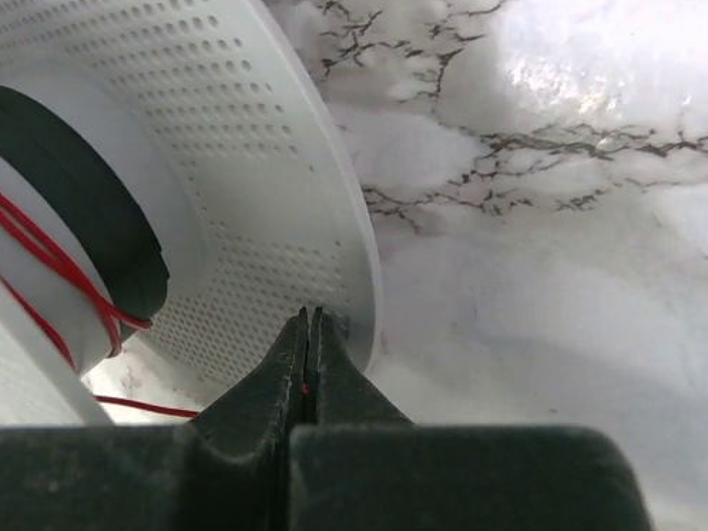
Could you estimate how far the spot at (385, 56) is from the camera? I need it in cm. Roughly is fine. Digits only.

17

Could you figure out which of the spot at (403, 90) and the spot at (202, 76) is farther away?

spot at (403, 90)

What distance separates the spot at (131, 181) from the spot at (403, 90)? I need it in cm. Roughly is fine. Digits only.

8

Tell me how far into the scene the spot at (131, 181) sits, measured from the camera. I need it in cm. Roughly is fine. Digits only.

15

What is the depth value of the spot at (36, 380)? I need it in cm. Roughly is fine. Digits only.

13

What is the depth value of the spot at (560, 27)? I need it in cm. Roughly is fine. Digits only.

14

